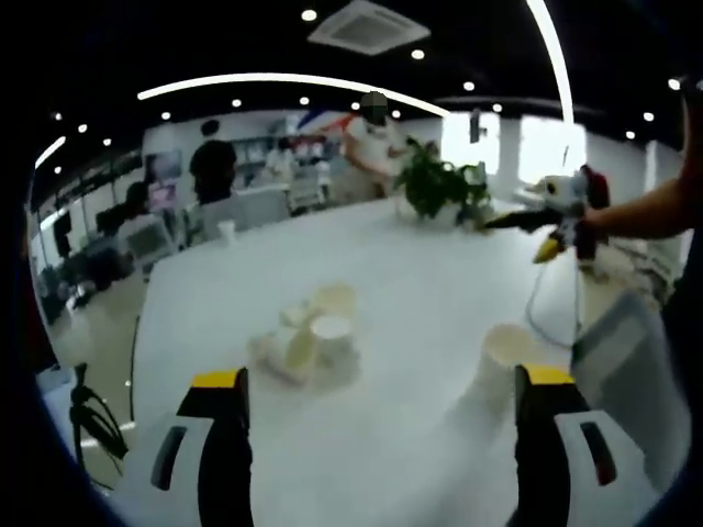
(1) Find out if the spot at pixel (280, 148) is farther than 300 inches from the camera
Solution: No.
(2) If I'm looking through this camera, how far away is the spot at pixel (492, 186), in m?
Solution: I'd say 5.18 meters.
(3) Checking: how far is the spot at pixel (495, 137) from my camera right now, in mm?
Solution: The spot at pixel (495, 137) sits about 4629 millimeters away.
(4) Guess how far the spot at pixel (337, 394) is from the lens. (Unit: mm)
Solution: Looks like 286 millimeters.
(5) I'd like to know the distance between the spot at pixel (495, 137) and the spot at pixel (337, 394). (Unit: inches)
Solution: Around 251 inches, point to point.
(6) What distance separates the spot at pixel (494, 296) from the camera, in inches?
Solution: It's about 20 inches away.
